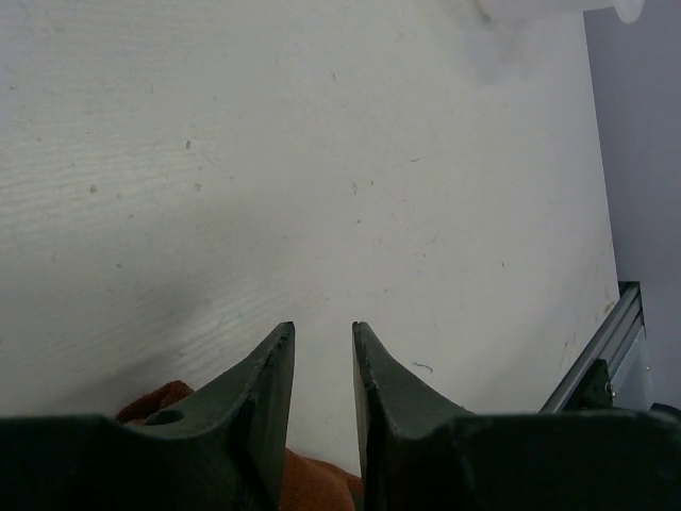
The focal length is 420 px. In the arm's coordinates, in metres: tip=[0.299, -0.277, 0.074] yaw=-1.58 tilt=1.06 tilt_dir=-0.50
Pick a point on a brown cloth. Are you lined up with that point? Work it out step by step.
Brown cloth: at (315, 484)
Where the gripper would land if lowered straight down: (239, 313)
Error right in the picture ≈ 0.037 m
Error up in the picture ≈ -0.088 m
Picture right, in the arm's axes = (cos(yaw), sin(yaw)) = (cos(-1.58), sin(-1.58)) = (-0.009, -1.000)
Picture up, in the arm's axes = (-sin(yaw), cos(yaw)) = (1.000, -0.009)
Move = error right × picture right + error up × picture up = 0.037 × (-0.009, -1.000) + (-0.088) × (1.000, -0.009) = (-0.088, -0.036) m
Goal = tip + move = (0.299, -0.277) + (-0.088, -0.036) = (0.211, -0.313) m
Distance to move = √((-0.088)² + (-0.036)²) = 0.095 m
Lined up (within 0.02 m)? 0.095 ≥ 0.02, so no
